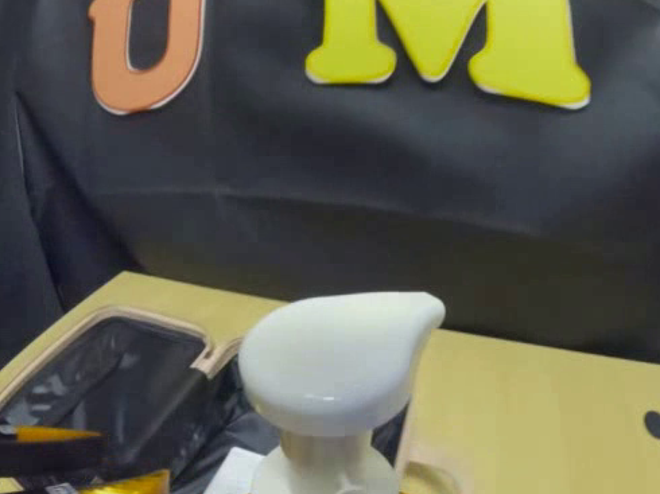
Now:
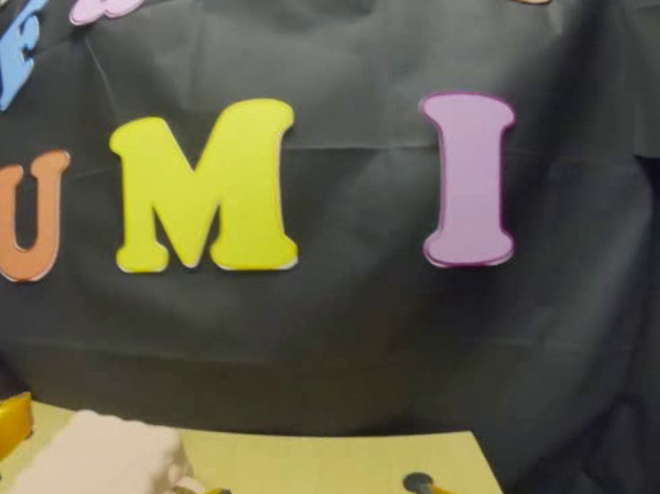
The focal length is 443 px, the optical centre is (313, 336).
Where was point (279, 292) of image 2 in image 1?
[556, 143]
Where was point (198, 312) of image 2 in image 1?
[439, 146]
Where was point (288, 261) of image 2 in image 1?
[578, 100]
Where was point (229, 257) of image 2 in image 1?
[496, 77]
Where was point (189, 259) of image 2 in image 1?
[432, 69]
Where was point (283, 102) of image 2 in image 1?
out of view
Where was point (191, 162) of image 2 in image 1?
out of view
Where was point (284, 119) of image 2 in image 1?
out of view
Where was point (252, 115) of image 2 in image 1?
out of view
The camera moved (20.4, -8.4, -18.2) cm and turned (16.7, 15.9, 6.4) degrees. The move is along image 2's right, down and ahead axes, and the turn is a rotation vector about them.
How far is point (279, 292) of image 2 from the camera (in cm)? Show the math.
Same point in image 1: (556, 143)
Lens distortion: too large to triangulate
Depth by eye ≈ 75.4 cm
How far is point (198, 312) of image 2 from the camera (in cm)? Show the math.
Same point in image 1: (439, 146)
Lens distortion: too large to triangulate
Depth by eye ≈ 78.6 cm
